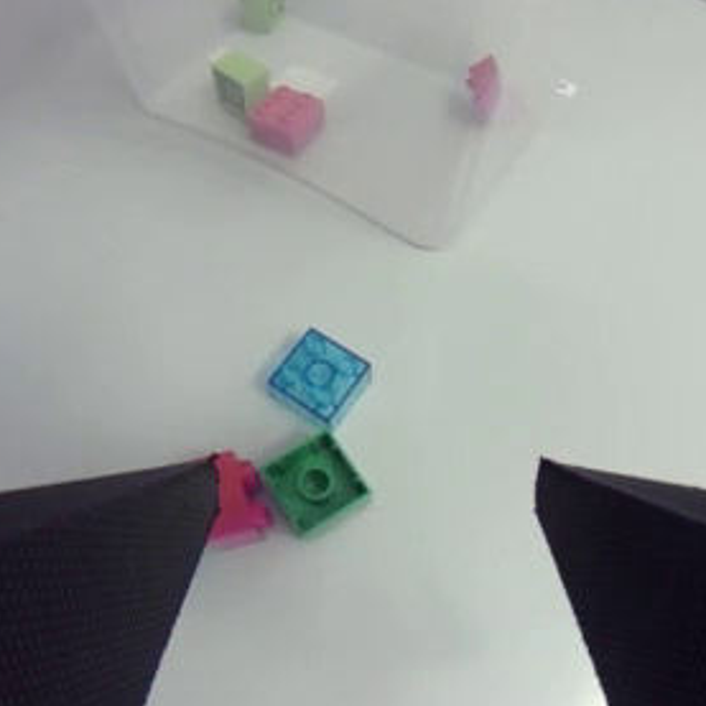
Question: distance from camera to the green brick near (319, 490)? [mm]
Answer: Roughly 218 mm.

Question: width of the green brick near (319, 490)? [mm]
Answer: Roughly 32 mm.

